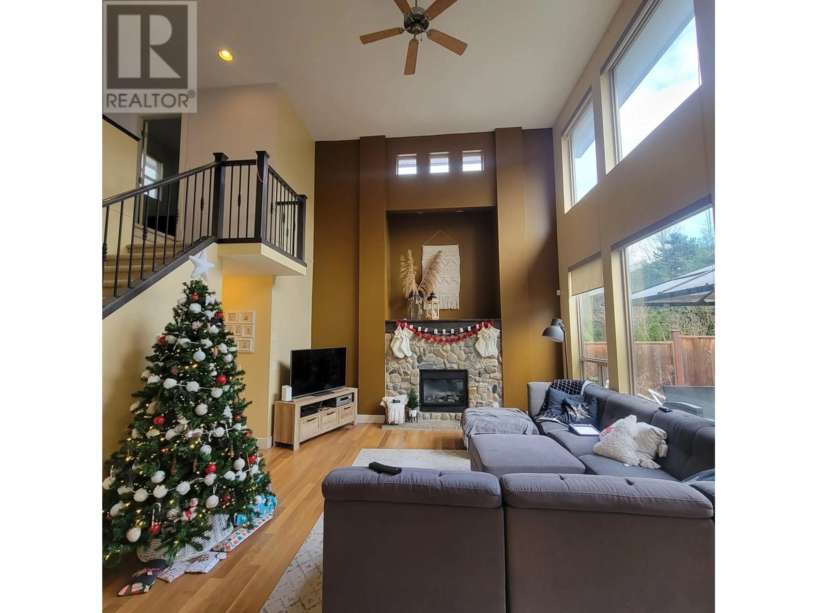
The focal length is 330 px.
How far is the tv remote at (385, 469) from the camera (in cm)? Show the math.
Edges: (368, 465), (400, 473)
Physical size ≈ 14.5 cm
Apparent size = √((400 - 368)² + (473 - 465)²) = 33 px
Depth = focal length · physical size / apparent size = 330 · 14.5 / 33 = 145.0 cm
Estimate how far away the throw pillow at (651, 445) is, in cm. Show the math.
Edges: (651, 425), (651, 469)
Physical size ≈ 31.1 cm
Apparent size = 469 - 425 = 44 px
Depth = focal length · physical size / apparent size = 330 · 31.1 / 44 = 233.2 cm
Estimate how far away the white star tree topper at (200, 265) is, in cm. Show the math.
Edges: (205, 250), (205, 280)
Physical size ≈ 23.7 cm
Apparent size = 280 - 250 = 30 px
Depth = focal length · physical size / apparent size = 330 · 23.7 / 30 = 260.7 cm
